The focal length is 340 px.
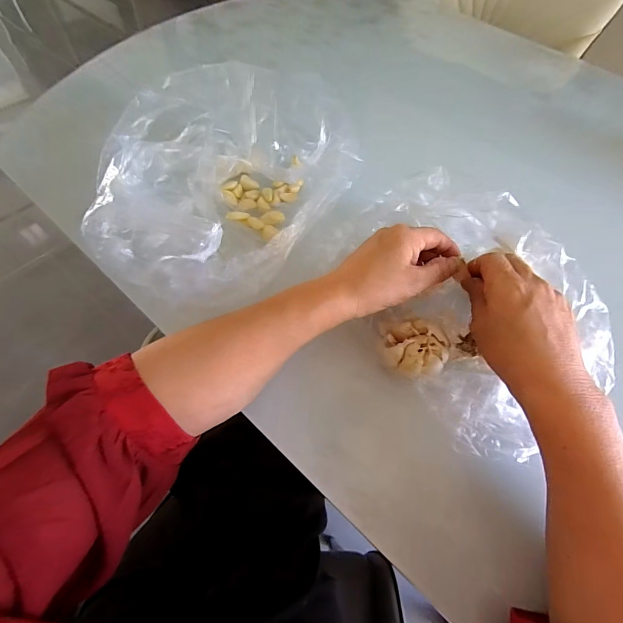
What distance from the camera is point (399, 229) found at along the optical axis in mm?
268

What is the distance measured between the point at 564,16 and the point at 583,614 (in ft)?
3.001

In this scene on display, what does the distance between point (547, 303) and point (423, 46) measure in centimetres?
61.6

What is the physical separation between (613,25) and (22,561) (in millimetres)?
1447

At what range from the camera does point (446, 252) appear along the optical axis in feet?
0.976

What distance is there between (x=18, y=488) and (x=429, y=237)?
31.9 cm

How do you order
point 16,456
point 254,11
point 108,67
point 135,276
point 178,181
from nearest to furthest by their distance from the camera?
point 16,456 < point 135,276 < point 178,181 < point 108,67 < point 254,11

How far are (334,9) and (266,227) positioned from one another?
0.585m

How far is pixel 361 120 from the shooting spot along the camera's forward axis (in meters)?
0.617

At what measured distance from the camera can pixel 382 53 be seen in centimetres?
61.3

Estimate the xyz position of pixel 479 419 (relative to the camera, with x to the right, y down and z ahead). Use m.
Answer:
(0.138, 0.088, 0.277)

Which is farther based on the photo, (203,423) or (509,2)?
(509,2)

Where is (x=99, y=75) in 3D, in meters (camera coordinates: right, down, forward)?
(-0.321, -0.356, 0.510)

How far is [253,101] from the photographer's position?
0.305 m

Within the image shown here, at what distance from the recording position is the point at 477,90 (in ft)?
1.993

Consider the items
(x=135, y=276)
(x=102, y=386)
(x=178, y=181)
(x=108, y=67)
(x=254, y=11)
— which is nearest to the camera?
(x=102, y=386)

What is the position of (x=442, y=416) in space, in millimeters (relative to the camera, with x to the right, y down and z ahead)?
(107, 85, 274)

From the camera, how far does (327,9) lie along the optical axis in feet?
2.160

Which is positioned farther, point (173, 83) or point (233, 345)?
point (173, 83)

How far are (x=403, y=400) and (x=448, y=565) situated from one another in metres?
0.120

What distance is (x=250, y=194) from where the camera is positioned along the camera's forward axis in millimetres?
391

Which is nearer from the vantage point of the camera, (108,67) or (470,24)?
(108,67)

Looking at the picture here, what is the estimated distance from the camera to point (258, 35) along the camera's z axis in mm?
590
